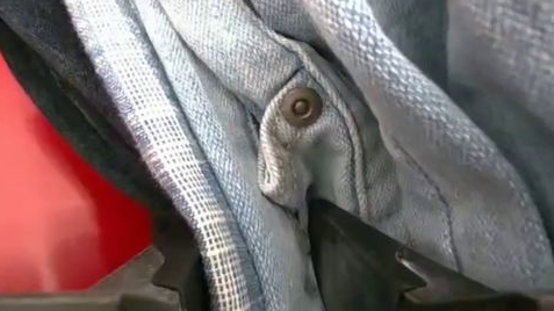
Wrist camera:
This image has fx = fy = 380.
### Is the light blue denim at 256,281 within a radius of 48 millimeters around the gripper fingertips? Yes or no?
yes

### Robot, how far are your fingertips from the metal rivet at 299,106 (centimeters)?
About 3.5 centimeters from the metal rivet at 299,106.

